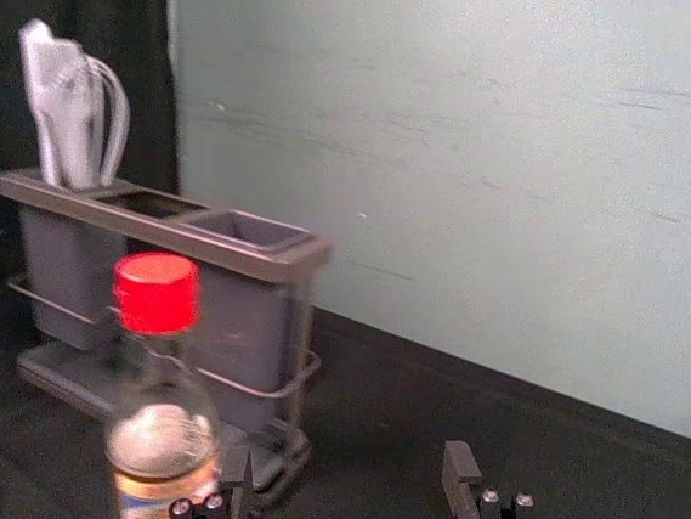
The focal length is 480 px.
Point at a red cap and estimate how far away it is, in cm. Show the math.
Pixel: (154, 282)
Edge pixels: (114, 292), (197, 292)
Size in the image = 197 - 114 = 83 px
Physical size ≈ 3.1 cm
Distance = focal length · physical size / size in the image = 480 · 3.1 / 83 = 17.9 cm
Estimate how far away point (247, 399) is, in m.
0.282
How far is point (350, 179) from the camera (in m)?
0.826
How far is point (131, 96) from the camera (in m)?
0.901
